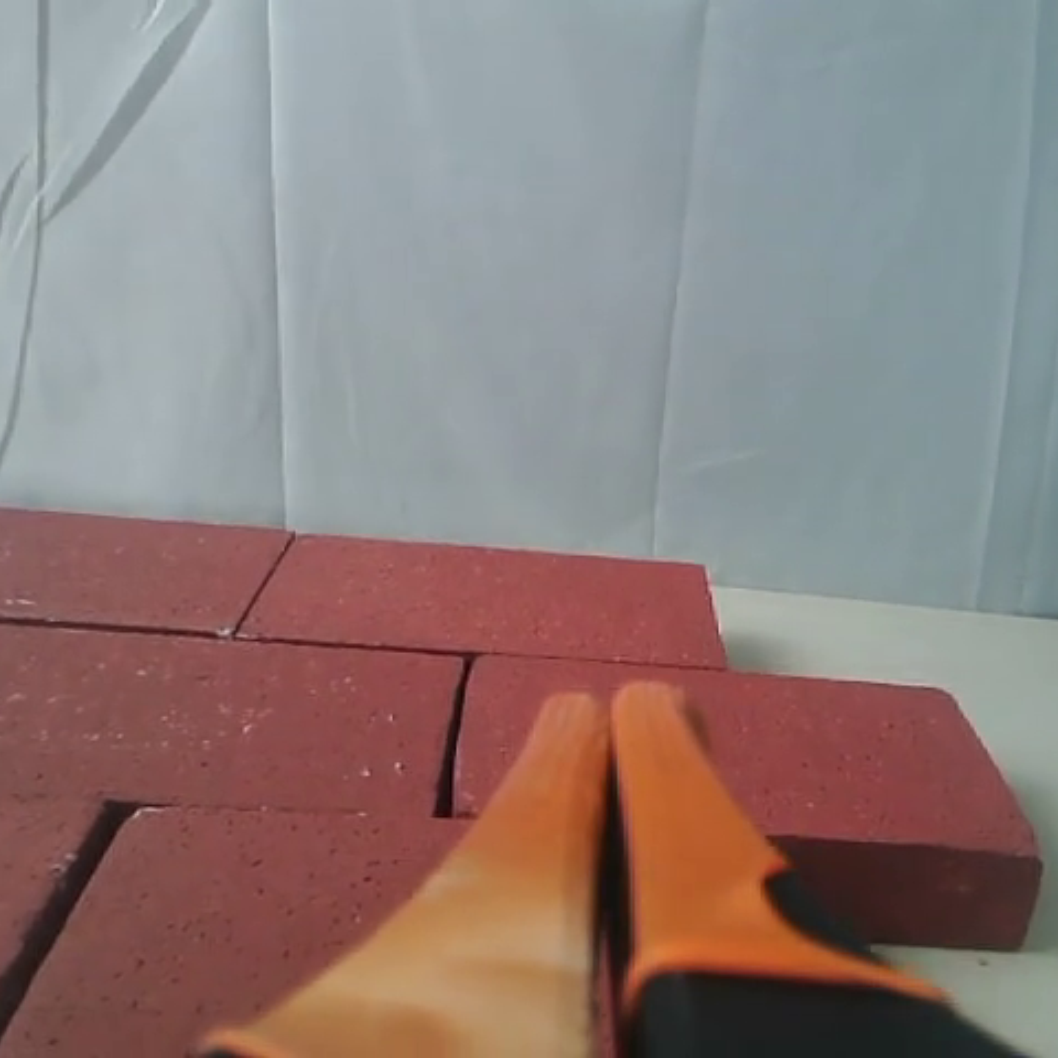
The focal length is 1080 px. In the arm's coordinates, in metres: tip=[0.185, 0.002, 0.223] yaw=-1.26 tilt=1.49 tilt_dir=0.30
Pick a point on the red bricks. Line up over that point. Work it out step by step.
Red bricks: pixel (735, 752)
Going straight down, the gripper lands: below the image
Error right in the image ≈ 0.069 m
Error up in the image ≈ 0.269 m
Image right, in the arm's axes = (cos(yaw), sin(yaw)) = (cos(-1.26), sin(-1.26)) = (0.306, -0.952)
Image up, in the arm's axes = (-sin(yaw), cos(yaw)) = (0.952, 0.306)
Move = error right × image right + error up × image up = 0.069 × (0.306, -0.952) + 0.269 × (0.952, 0.306) = (0.277, 0.017) m
New position = tip + move = (0.185, 0.002) + (0.277, 0.017) = (0.462, 0.019) m
Distance to move = √(0.277² + 0.017²) = 0.278 m
Lined up before the move (within 0.02 m)? 0.278 ≥ 0.02, so no
